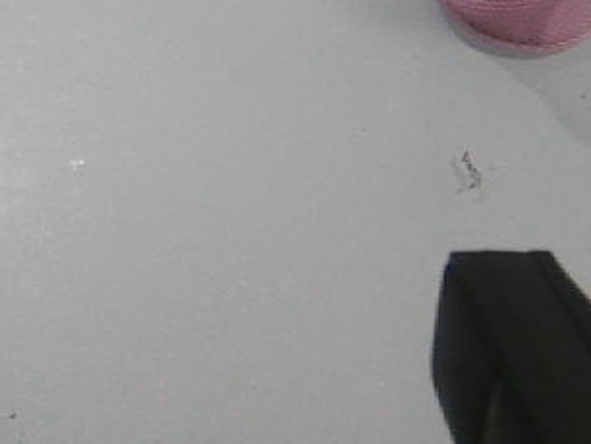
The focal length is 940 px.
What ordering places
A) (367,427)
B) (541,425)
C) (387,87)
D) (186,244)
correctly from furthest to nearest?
(387,87) → (186,244) → (367,427) → (541,425)

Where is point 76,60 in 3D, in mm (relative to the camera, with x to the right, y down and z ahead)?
(-98, -71, 412)

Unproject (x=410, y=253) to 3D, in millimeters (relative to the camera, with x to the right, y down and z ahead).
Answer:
(45, 12, 386)

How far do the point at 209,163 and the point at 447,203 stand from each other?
0.10 m

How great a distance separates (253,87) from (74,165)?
0.09 metres

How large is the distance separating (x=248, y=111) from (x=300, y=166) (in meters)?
0.04

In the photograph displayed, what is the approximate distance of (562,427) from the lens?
0.09 m

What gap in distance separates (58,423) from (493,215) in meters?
0.19

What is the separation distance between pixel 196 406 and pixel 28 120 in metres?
0.14

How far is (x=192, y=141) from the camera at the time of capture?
39.9 centimetres

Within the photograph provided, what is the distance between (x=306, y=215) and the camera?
0.39 metres

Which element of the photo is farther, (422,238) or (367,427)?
(422,238)

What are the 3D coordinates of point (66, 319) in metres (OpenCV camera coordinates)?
(-0.087, 0.037, 0.362)

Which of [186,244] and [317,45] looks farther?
[317,45]

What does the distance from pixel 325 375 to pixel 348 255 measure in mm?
48

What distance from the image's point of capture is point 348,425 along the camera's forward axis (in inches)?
14.01

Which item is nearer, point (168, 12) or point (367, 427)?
point (367, 427)

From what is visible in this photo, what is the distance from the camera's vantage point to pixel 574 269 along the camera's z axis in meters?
0.39

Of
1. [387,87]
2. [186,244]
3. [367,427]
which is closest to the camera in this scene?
[367,427]

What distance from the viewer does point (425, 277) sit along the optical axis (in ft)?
1.26

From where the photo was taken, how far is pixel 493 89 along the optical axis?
42.3 centimetres

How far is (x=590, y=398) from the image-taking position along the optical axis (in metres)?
0.09

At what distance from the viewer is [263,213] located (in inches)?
15.29
